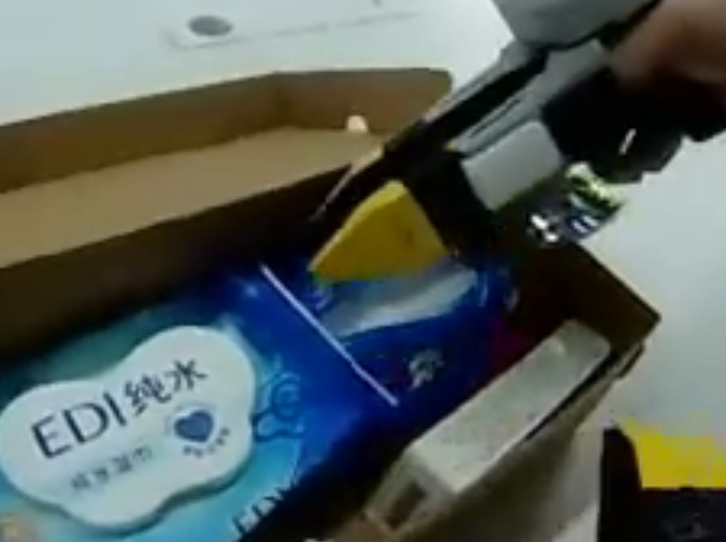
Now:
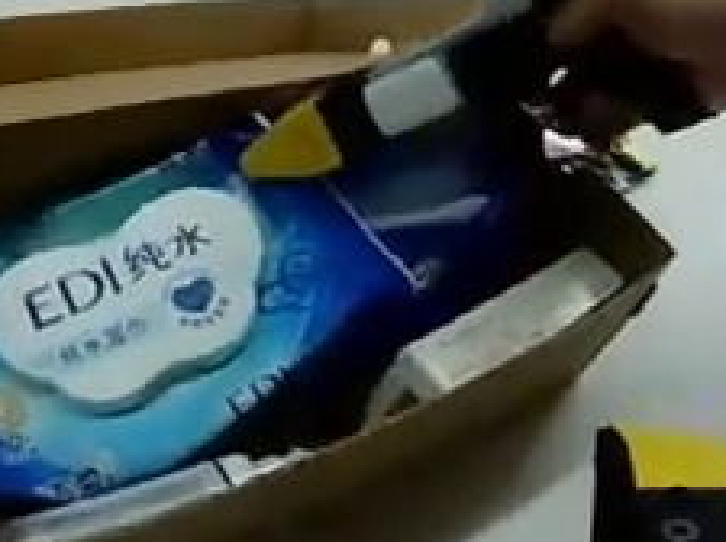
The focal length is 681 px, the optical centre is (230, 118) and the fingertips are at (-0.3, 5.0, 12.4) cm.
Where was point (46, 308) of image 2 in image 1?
[54, 437]
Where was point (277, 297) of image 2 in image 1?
[271, 425]
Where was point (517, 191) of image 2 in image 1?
[504, 265]
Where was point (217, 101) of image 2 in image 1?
[205, 226]
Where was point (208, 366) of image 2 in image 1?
[212, 489]
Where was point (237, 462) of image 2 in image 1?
out of view
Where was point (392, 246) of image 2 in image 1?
[373, 363]
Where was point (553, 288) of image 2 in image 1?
[547, 364]
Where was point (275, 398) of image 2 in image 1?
[276, 515]
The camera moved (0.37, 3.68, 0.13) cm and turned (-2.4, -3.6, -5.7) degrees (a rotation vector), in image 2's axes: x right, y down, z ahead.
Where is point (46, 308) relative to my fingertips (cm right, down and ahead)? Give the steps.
Match in image 1: (54, 437)
Lens distortion: too large to triangulate
Estimated depth ≈ 24.3 cm
Right of the camera ≈ -6.9 cm
Down from the camera ≈ 7.2 cm
From the fingertips = (right, down, depth) - fingertips = (-6.9, 7.2, 24.3) - (-0.3, 5.0, 12.4) = (-6.6, 2.2, 11.9) cm
Is that point where the fingertips would close? no
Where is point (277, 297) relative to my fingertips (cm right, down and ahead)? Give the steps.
Match in image 1: (271, 425)
Lens distortion: too large to triangulate
Estimated depth ≈ 24.9 cm
Right of the camera ≈ 1.8 cm
Down from the camera ≈ 6.8 cm
From the fingertips = (right, down, depth) - fingertips = (1.8, 6.8, 24.9) - (-0.3, 5.0, 12.4) = (2.1, 1.8, 12.5) cm
Is that point where the fingertips would close? no
